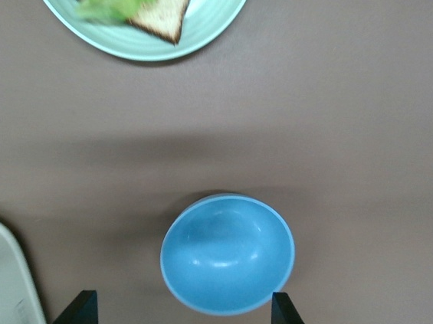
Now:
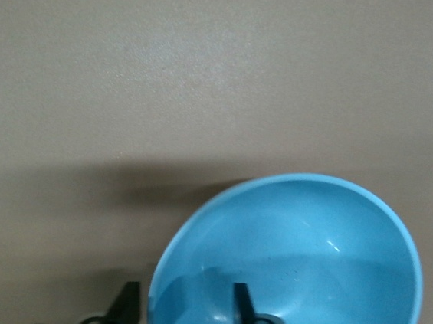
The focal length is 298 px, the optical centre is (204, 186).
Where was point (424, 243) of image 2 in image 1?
[316, 226]
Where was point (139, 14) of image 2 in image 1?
[158, 104]
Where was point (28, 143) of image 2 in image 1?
[98, 168]
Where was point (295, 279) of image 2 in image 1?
[240, 244]
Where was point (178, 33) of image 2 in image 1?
[179, 113]
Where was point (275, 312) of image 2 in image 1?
[228, 261]
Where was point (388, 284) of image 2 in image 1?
[282, 247]
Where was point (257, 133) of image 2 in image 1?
[221, 165]
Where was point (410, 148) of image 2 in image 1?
[307, 175]
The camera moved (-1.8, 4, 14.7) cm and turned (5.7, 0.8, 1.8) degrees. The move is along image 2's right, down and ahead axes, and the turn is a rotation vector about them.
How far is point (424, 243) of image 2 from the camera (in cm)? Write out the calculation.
In image 1: (316, 226)
Lens distortion: small
With the camera's turn undone = (316, 226) rotated by (-5.7, -0.8, -1.8) degrees = (315, 253)
Shift in x = 315 - 424 = -109 px
Pixels from centre = 315 - 204 = 111 px
Depth = (focal length · move right - pixels from centre · move ahead) / shift = (298 · (-1.8) - 111 · 14.7) / (-109) = (-536.4 - 1631.7) / (-109) = -2168.1 / (-109) = 19.9 cm
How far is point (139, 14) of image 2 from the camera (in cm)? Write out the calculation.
In image 1: (158, 104)
Lens distortion: small
With the camera's turn undone = (158, 104) rotated by (-5.7, -0.8, -1.8) degrees = (153, 136)
Shift in y = 136 - 14 = 122 px
Pixels from centre = 136 - 186 = -50 px
Depth = (focal length · move down - pixels from centre · move ahead) / shift = (298 · 4 - (-50) · 14.7) / 122 = (1192 - (-735)) / 122 = 1927 / 122 = 15.8 cm
